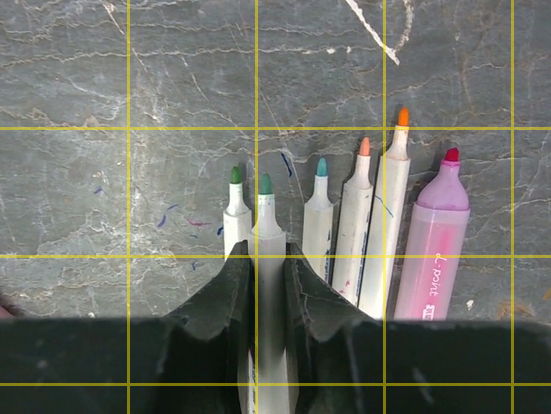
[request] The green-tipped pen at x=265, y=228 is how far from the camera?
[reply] 0.139 m
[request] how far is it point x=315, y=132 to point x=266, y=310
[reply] 0.078 m
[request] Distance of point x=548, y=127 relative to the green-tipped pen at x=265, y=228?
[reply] 0.129 m
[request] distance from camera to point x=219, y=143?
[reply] 0.161 m
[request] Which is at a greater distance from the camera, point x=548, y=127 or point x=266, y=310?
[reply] point x=548, y=127
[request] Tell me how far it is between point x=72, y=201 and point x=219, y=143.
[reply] 0.074 m
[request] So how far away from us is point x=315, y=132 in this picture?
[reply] 0.160 m
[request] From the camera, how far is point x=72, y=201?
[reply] 0.169 m
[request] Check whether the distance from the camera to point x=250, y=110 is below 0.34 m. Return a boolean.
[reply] true
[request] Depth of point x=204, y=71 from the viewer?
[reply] 0.152 m
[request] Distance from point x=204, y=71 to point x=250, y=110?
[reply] 0.024 m
